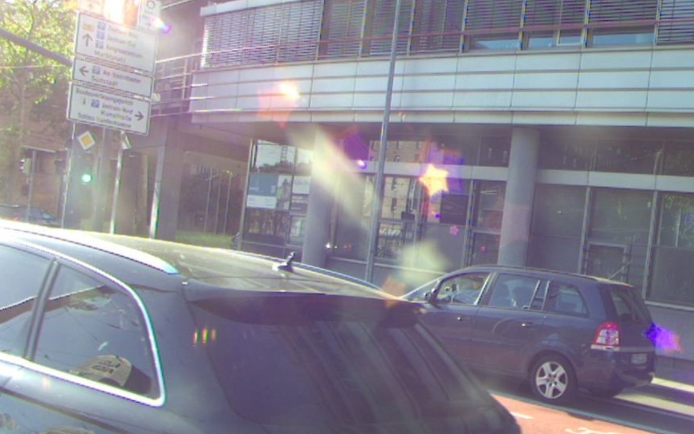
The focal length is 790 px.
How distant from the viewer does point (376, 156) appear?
2068 centimetres

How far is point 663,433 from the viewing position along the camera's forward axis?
8.29m

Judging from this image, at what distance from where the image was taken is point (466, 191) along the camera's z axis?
18814 mm

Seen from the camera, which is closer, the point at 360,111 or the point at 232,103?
the point at 360,111

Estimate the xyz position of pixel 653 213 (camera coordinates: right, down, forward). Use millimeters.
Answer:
(6094, -109, 15100)

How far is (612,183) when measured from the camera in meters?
15.7

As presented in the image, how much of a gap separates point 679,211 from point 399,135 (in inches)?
295

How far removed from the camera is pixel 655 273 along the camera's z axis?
50.0 feet

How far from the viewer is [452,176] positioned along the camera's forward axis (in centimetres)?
1855

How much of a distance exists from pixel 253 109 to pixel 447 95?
6.61m

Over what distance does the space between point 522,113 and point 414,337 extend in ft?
46.5

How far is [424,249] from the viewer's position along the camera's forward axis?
19260 mm

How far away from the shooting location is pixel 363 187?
21352mm

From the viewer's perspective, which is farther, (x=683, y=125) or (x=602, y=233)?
(x=602, y=233)

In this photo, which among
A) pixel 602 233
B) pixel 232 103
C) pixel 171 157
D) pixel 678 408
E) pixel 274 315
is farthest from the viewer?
pixel 171 157

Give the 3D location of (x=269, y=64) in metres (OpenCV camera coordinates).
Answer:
(-1.93, -3.84, 22.07)

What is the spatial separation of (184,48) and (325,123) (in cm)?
1036

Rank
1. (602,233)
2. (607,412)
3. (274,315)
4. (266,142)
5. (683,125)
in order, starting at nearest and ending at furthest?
(274,315), (607,412), (683,125), (602,233), (266,142)

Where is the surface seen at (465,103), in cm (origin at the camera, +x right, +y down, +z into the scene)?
(257, -236, 1713)

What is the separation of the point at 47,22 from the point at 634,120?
1508 inches

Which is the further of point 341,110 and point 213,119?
point 213,119

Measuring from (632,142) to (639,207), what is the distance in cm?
130

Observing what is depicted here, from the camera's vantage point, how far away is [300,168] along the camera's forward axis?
24031 mm
